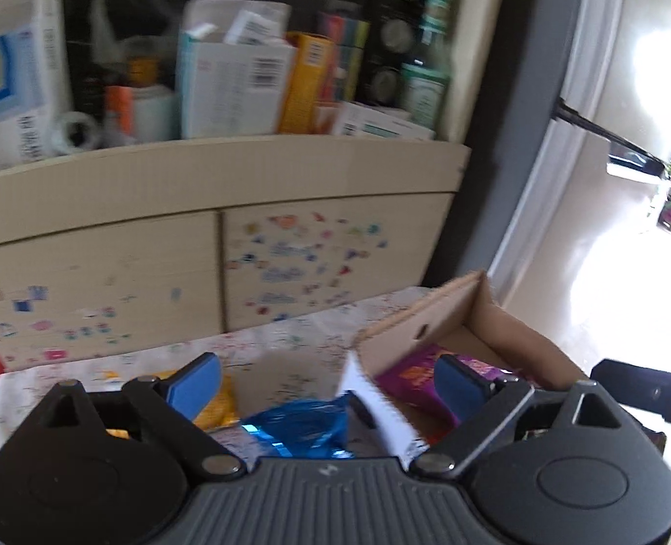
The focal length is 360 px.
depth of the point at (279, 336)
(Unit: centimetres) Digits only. 39.1
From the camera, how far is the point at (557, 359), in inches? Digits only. 12.9
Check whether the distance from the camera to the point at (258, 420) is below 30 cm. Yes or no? yes
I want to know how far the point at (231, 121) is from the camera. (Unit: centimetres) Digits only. 25.9
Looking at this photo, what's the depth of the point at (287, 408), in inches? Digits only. 10.4
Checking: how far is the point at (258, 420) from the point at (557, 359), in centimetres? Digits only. 30.5
